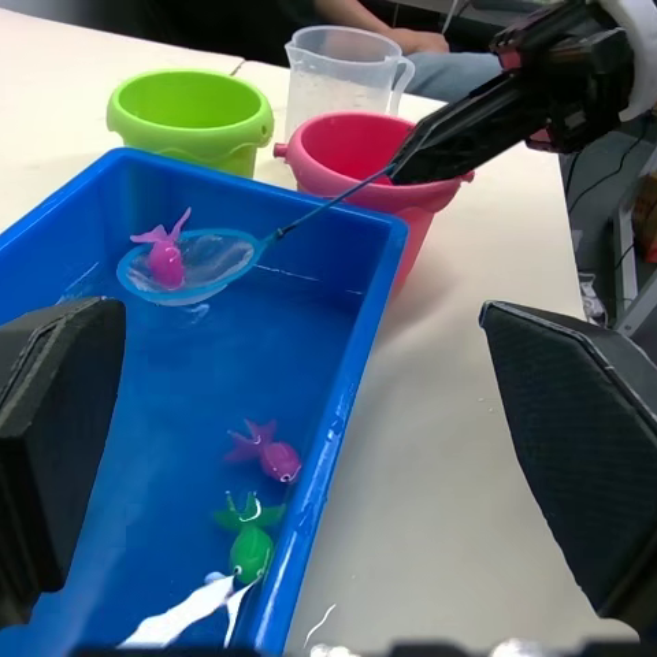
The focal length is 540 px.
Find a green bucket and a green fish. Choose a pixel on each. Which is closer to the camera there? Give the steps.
Green bucket: pixel (201, 117), depth ≈ 44.3 cm
Green fish: pixel (253, 546), depth ≈ 23.6 cm
Compare the depths: 23.6 < 44.3
Closer: green fish
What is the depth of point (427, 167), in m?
0.279
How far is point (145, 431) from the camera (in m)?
0.277
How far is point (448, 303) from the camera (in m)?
0.404
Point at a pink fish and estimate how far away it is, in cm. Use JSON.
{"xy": [281, 464], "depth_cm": 26.8}
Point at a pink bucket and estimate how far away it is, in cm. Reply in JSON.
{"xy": [338, 149], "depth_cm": 41.2}
